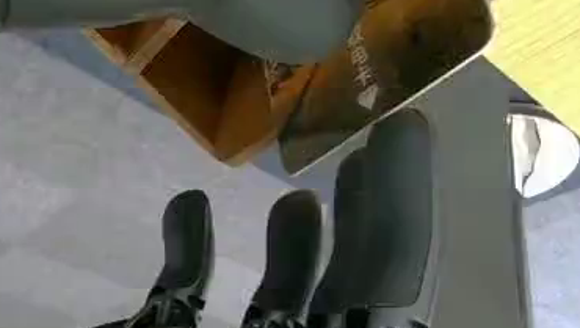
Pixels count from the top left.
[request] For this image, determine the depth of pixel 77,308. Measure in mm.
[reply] 2588 millimetres
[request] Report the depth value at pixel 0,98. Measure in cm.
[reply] 159.2 centimetres
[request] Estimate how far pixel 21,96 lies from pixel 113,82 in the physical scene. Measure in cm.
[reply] 23.0 centimetres
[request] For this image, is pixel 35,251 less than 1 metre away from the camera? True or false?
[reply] false
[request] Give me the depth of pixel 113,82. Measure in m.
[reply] 1.528 metres
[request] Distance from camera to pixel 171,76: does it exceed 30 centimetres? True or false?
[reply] false
